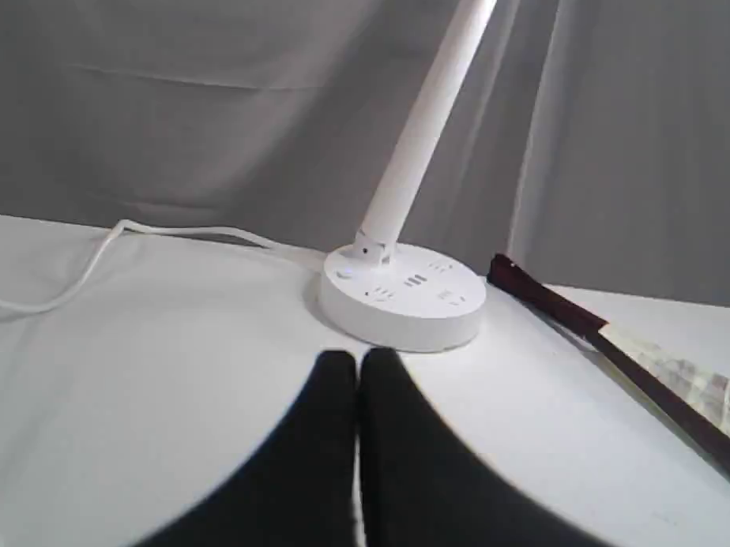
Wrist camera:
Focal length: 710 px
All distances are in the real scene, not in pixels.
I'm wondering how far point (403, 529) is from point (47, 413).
approximately 0.42 metres

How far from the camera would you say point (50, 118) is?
approximately 1.34 metres

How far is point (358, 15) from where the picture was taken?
approximately 1.27 metres

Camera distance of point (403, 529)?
approximately 0.07 metres

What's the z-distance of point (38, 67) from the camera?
approximately 1.29 metres

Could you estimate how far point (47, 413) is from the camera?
approximately 0.44 metres

